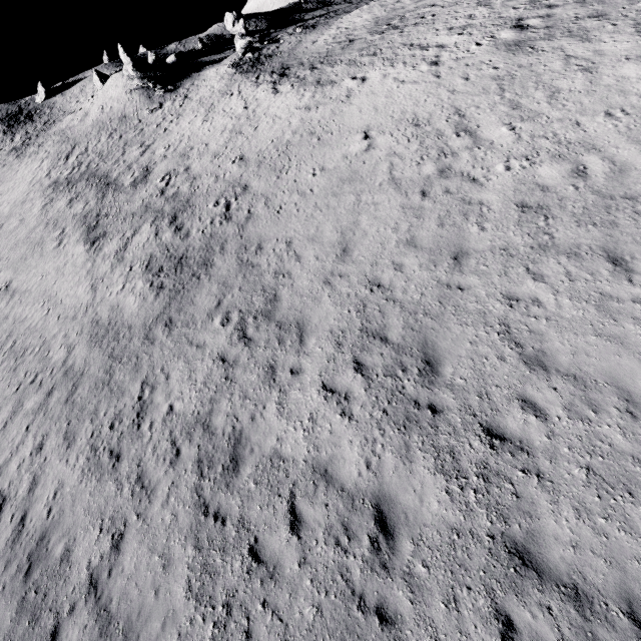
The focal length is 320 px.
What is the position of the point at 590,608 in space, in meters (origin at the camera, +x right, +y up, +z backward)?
(4.29, -4.57, -5.09)

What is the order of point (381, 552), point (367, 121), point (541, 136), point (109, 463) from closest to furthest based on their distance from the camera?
point (381, 552) < point (109, 463) < point (541, 136) < point (367, 121)

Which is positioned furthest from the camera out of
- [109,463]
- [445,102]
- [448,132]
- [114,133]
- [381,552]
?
[114,133]

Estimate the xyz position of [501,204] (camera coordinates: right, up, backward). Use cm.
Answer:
(650, 416, -1152)

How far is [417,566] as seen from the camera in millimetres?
6043

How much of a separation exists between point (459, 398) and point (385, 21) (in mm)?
35447

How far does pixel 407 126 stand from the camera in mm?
16531

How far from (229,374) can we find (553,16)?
24.9 m

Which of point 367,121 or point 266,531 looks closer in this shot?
point 266,531

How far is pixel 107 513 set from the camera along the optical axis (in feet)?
28.1

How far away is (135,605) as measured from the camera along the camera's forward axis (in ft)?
22.8

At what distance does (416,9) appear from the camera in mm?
27328

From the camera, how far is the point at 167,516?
8039 mm

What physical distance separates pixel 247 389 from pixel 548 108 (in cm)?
1663

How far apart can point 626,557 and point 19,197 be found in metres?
45.8

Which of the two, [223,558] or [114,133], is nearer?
[223,558]

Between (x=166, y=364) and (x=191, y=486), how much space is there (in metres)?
4.76

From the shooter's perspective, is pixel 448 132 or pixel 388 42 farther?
pixel 388 42

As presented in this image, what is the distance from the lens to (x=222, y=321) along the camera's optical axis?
12070 mm

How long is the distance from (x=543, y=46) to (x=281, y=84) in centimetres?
1902

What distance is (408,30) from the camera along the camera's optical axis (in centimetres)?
2430

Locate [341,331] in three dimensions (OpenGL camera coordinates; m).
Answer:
(0.65, -0.34, -10.21)

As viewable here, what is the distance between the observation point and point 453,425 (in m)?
7.50
